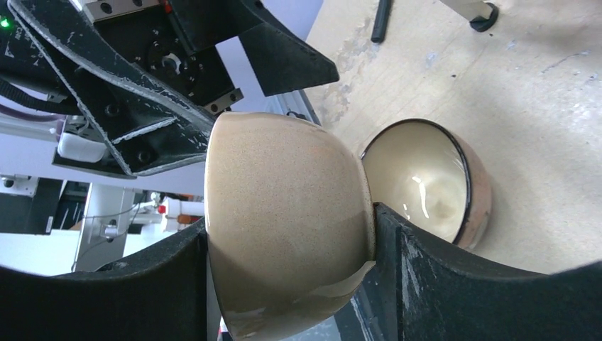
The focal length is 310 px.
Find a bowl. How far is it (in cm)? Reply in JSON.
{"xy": [423, 166], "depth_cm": 30.1}
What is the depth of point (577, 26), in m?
0.22
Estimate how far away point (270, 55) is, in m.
0.23
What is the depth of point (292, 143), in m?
0.12
